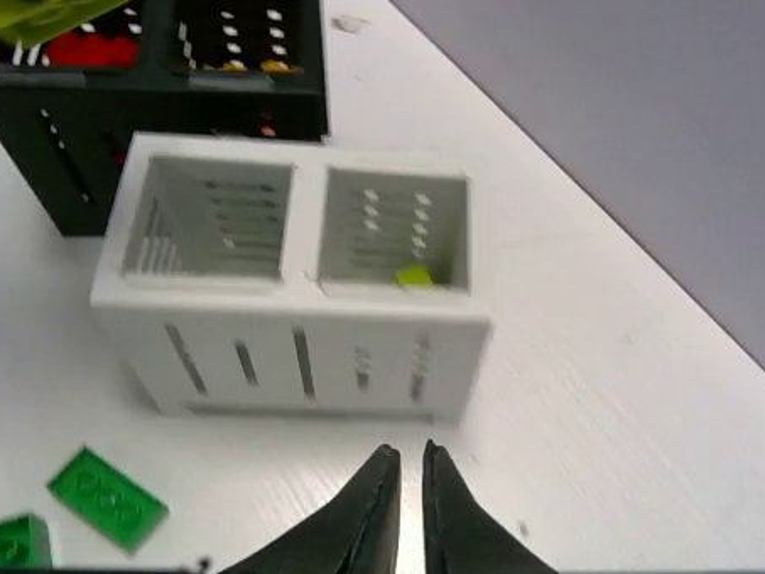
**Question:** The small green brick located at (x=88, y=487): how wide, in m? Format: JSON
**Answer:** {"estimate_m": 0.031}

